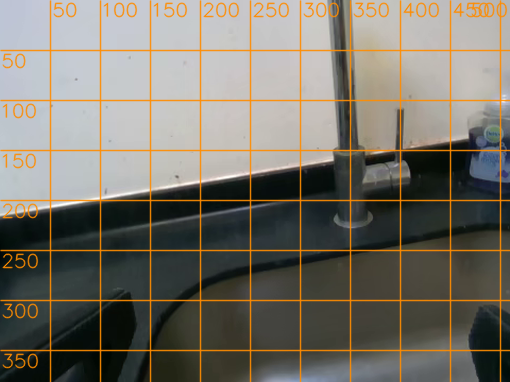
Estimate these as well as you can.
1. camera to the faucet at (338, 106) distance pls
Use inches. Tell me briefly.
Close to 16 in.
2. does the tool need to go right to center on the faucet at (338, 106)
yes
